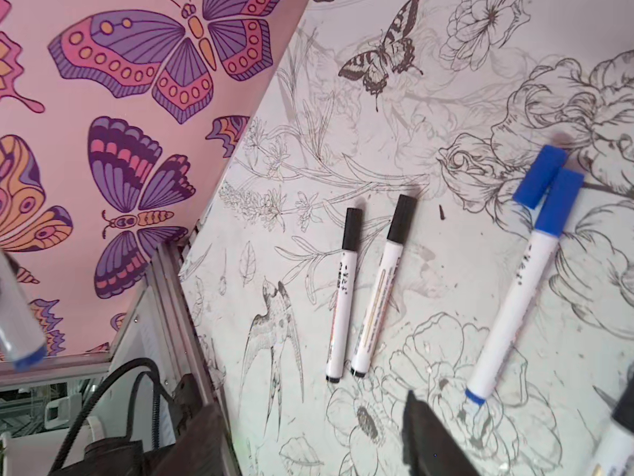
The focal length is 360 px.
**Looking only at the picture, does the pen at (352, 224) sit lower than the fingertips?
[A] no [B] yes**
[A]

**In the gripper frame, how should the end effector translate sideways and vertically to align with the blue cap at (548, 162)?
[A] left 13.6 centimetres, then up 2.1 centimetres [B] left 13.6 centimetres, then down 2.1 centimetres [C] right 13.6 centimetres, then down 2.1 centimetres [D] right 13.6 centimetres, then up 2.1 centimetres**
[D]

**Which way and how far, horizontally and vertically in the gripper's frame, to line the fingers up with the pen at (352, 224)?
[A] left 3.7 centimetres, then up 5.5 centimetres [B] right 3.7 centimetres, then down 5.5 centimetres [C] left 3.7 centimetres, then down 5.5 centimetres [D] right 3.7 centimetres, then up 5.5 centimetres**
[B]

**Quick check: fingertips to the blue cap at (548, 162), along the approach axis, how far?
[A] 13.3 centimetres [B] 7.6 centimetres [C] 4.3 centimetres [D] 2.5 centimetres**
[A]

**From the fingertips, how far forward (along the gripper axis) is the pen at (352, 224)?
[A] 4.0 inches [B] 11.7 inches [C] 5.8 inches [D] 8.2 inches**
[D]

